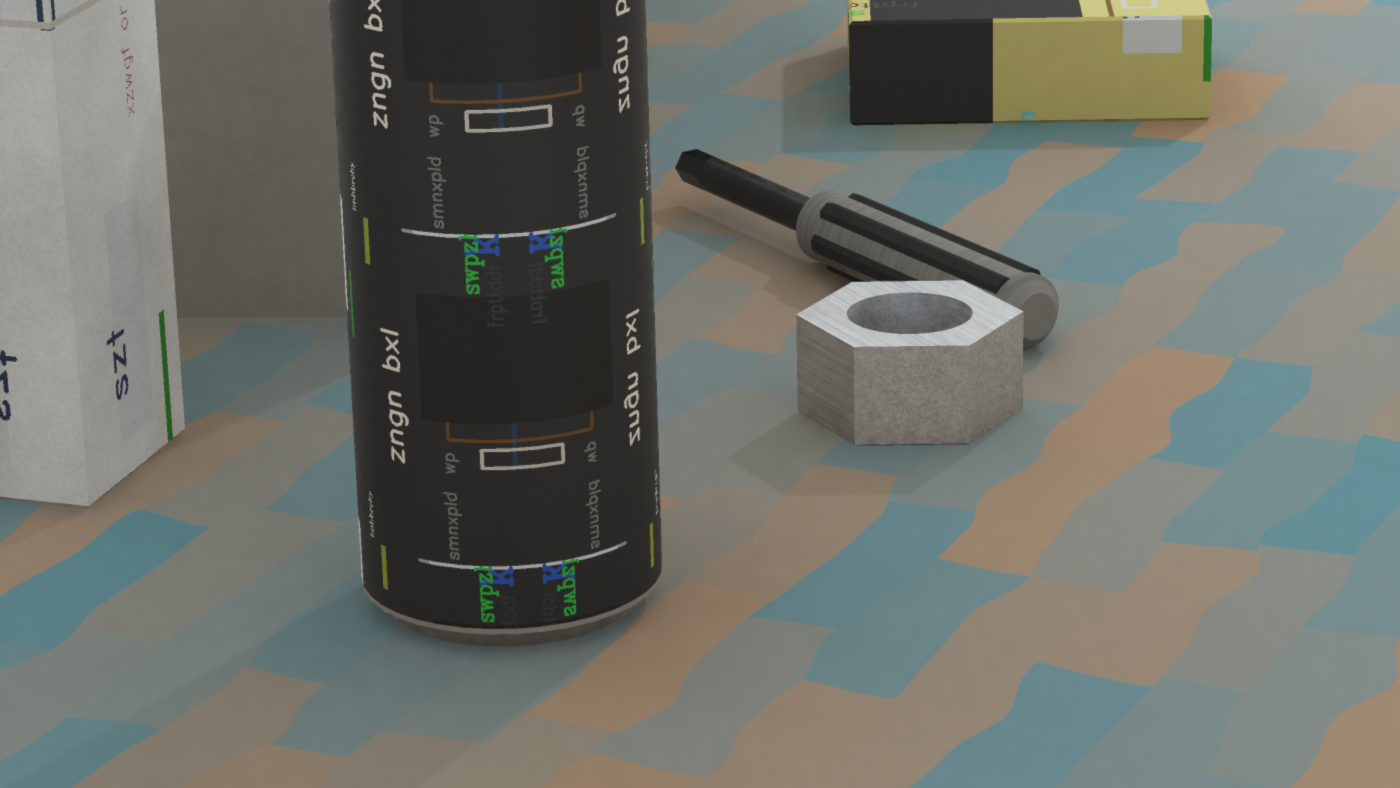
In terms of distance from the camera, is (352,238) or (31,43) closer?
(352,238)

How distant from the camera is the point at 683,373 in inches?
33.16

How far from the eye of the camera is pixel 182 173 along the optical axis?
87.1cm

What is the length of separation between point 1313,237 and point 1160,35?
3.81 inches

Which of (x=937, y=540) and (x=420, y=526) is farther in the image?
(x=937, y=540)

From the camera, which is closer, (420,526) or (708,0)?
(420,526)

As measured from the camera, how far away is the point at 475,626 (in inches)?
27.97

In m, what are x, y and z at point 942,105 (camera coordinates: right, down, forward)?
(0.058, -0.070, 1.000)

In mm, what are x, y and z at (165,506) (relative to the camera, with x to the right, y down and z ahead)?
(-101, 21, 781)

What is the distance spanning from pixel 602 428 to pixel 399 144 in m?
0.061

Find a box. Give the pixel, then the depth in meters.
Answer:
[1028,61], 0.996 meters

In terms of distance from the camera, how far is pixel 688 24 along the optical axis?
1.094 meters

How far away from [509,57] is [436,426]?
0.066 m

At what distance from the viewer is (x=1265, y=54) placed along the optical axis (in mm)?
1054

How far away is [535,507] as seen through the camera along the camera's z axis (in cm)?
70.3

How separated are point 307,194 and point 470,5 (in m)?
0.205

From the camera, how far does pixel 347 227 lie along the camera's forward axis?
703 millimetres

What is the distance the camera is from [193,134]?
86.8cm
